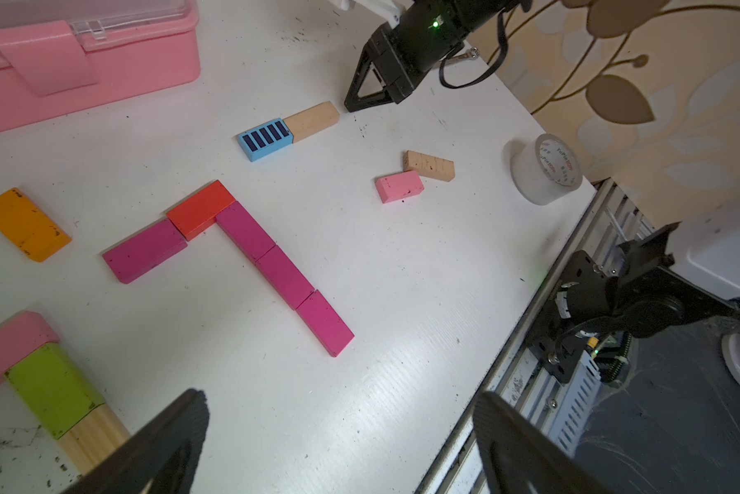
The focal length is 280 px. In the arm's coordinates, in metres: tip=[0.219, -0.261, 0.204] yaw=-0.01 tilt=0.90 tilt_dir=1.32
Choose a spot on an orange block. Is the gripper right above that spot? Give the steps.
Orange block: pixel (24, 224)
Where the gripper would land: (283, 383)
Offset right in the image ~ -0.223 m
Offset up in the image ~ 0.114 m
Image right, in the arm's axes = (cos(yaw), sin(yaw)) = (cos(-0.01), sin(-0.01)) = (1.000, -0.010)
Image up, in the arm's axes = (-sin(yaw), cos(yaw)) = (0.010, 1.000)
Move = offset right * image right + offset up * image up = -0.223 * (1.000, -0.010) + 0.114 * (0.010, 1.000) = (-0.222, 0.116) m
Target = tip + move = (0.219, -0.261) + (-0.222, 0.116) = (-0.003, -0.145) m
Length of the move = sqrt((-0.222)**2 + 0.116**2) = 0.250 m
Lined up (within 0.02 m)? 0.250 >= 0.02, so no
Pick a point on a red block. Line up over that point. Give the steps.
Red block: pixel (200, 209)
Where the gripper would land: (283, 383)
Offset right in the image ~ -0.095 m
Offset up in the image ~ 0.147 m
Image right, in the arm's axes = (cos(yaw), sin(yaw)) = (cos(-0.01), sin(-0.01)) = (1.000, -0.010)
Image up, in the arm's axes = (-sin(yaw), cos(yaw)) = (0.010, 1.000)
Move = offset right * image right + offset up * image up = -0.095 * (1.000, -0.010) + 0.147 * (0.010, 1.000) = (-0.094, 0.148) m
Target = tip + move = (0.219, -0.261) + (-0.094, 0.148) = (0.125, -0.113) m
Length of the move = sqrt((-0.094)**2 + 0.148**2) = 0.175 m
Lined up before moving (within 0.02 m)? 0.175 >= 0.02, so no
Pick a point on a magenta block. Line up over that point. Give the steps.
Magenta block: pixel (144, 250)
Where the gripper would land: (283, 383)
Offset right in the image ~ -0.135 m
Offset up in the image ~ 0.104 m
Image right, in the arm's axes = (cos(yaw), sin(yaw)) = (cos(-0.01), sin(-0.01)) = (1.000, -0.010)
Image up, in the arm's axes = (-sin(yaw), cos(yaw)) = (0.010, 1.000)
Move = offset right * image right + offset up * image up = -0.135 * (1.000, -0.010) + 0.104 * (0.010, 1.000) = (-0.134, 0.105) m
Target = tip + move = (0.219, -0.261) + (-0.134, 0.105) = (0.085, -0.156) m
Length of the move = sqrt((-0.134)**2 + 0.105**2) = 0.170 m
Lined up before moving (within 0.02 m)? 0.170 >= 0.02, so no
